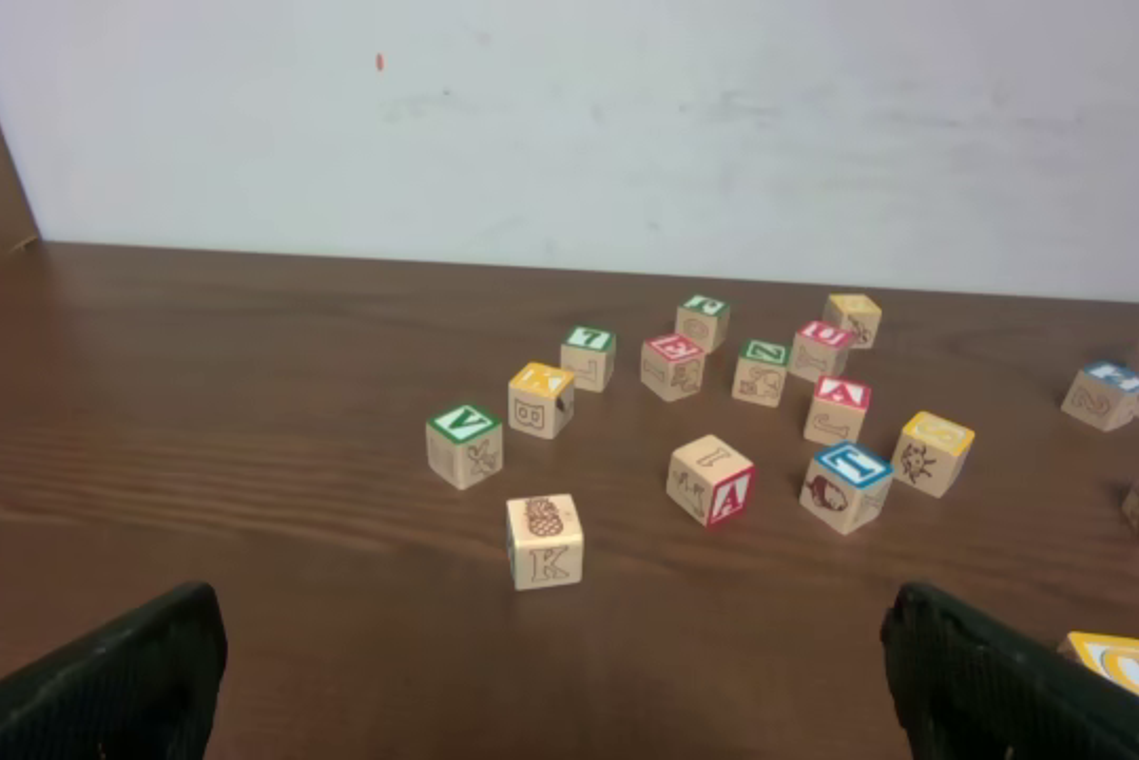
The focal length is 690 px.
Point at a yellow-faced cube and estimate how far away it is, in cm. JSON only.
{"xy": [541, 383], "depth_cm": 39.8}
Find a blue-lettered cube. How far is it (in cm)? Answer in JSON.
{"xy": [846, 486], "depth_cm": 33.1}
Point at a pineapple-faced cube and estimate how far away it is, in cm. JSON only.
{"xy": [547, 545], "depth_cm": 29.4}
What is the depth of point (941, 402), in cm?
44.8
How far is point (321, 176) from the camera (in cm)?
60.3
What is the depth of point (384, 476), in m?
0.373
